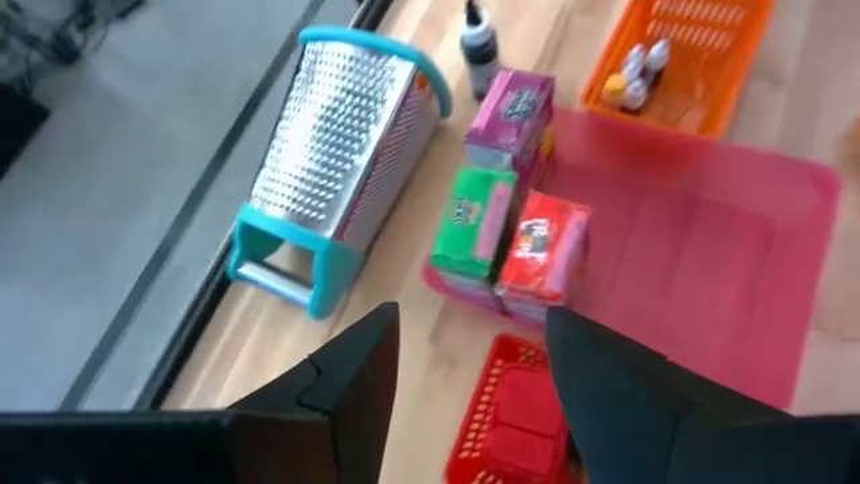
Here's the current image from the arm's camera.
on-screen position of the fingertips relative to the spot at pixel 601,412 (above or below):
above
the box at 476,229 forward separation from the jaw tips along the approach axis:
17.1 cm
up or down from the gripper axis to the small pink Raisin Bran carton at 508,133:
up
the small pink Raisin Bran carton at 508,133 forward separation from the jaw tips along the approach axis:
21.2 cm
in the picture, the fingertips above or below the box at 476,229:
below
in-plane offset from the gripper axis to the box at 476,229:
right 1.7 cm / down 3.0 cm
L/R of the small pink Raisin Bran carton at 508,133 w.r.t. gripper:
right
